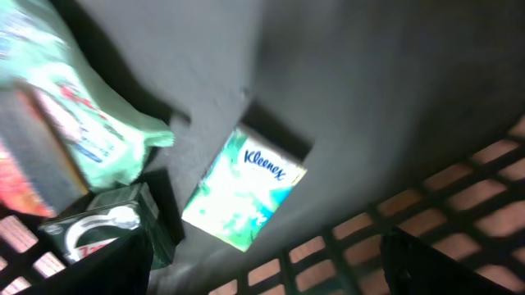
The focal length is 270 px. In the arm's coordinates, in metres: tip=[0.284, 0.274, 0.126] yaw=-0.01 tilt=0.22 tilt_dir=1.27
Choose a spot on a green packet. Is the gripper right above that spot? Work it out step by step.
Green packet: pixel (111, 134)
Where the gripper would land: (255, 172)
Gap right in the image ≈ -0.084 m
Gap up in the image ≈ 0.024 m
Image right, in the arm's axes = (cos(yaw), sin(yaw)) = (cos(-0.01), sin(-0.01)) = (1.000, -0.010)
Image up, in the arm's axes = (-sin(yaw), cos(yaw)) = (0.010, 1.000)
Move = gap right × image right + gap up × image up = -0.084 × (1.000, -0.010) + 0.024 × (0.010, 1.000) = (-0.084, 0.025) m
Target = tip + move = (0.284, 0.274) + (-0.084, 0.025) = (0.200, 0.299) m
Length of the move = √((-0.084)² + 0.025²) = 0.088 m
Lined up (within 0.02 m)? 0.088 ≥ 0.02, so no
